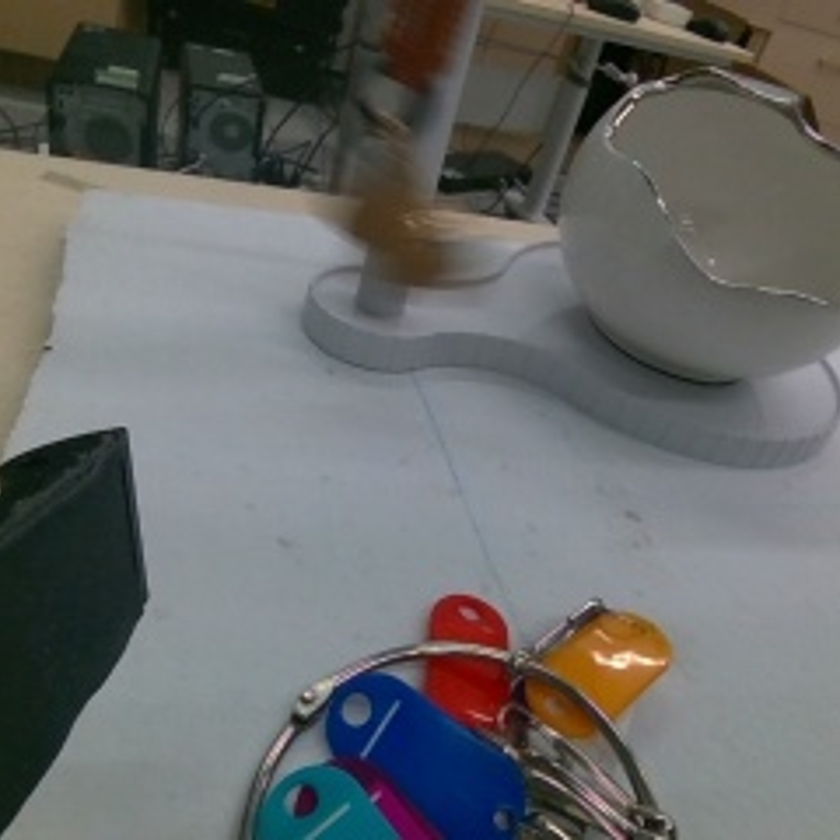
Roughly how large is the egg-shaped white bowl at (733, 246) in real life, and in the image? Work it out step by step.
Actual span: about 12.6 cm
Opposite edges: (602, 118), (833, 348)
Span in the image = sqrt((833 - 602)^2 + (348 - 118)^2) = 326 px
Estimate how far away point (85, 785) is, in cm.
15.3
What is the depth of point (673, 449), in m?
0.302
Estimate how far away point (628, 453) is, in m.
0.295
